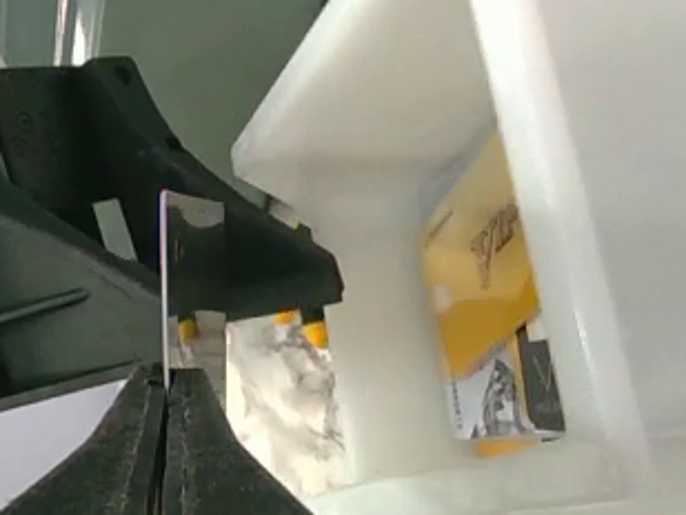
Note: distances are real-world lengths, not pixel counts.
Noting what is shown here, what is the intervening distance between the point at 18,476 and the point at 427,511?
84.5 centimetres

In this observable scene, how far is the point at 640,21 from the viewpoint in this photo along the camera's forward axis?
0.16 meters

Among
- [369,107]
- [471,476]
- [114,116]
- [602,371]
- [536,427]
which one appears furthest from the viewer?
[114,116]

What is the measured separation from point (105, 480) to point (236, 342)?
0.44 m

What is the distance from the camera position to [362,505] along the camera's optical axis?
19.5cm

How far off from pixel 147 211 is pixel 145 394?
0.509ft

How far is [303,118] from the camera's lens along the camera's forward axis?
0.23m

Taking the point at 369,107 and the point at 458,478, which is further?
the point at 369,107

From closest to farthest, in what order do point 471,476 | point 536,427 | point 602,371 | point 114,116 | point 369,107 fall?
point 602,371 < point 471,476 < point 369,107 < point 536,427 < point 114,116

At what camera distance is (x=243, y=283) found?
250 mm

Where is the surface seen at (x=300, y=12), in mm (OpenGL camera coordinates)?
(-20, 110, -393)

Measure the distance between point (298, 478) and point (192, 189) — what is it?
21.6cm

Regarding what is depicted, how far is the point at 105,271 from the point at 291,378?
0.24 m

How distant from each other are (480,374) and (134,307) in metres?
0.12

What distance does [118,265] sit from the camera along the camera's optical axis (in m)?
0.21

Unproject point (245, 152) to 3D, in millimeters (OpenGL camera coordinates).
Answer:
(-28, 30, -246)

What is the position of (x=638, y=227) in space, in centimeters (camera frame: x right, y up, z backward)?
(4.6, 0.5, -14.6)

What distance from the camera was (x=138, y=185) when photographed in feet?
0.89

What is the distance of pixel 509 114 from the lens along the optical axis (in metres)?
0.15

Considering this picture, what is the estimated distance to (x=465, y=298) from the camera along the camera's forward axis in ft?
0.92

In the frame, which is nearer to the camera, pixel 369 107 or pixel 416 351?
pixel 369 107

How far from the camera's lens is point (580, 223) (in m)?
0.14

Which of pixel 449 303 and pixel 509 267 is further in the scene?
pixel 449 303
